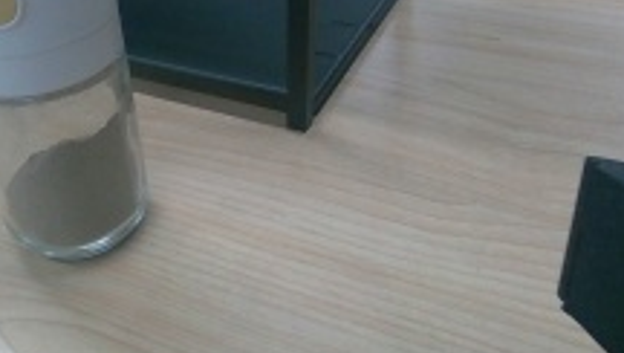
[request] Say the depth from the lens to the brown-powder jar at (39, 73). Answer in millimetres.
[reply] 190
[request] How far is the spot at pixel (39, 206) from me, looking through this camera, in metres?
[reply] 0.226
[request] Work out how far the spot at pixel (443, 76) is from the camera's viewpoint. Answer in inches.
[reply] 14.9
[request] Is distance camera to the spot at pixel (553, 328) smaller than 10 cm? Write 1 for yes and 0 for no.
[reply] 0
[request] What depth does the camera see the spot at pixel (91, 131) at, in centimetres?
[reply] 21.6
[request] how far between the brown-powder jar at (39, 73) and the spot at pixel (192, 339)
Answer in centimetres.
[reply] 11.1
